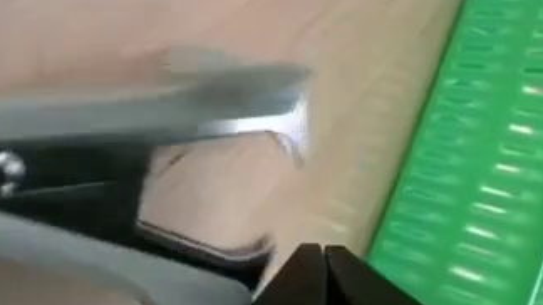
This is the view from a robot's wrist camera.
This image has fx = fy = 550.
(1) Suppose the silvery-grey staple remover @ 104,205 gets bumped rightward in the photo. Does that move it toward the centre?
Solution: yes
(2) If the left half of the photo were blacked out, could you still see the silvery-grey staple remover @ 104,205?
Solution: no
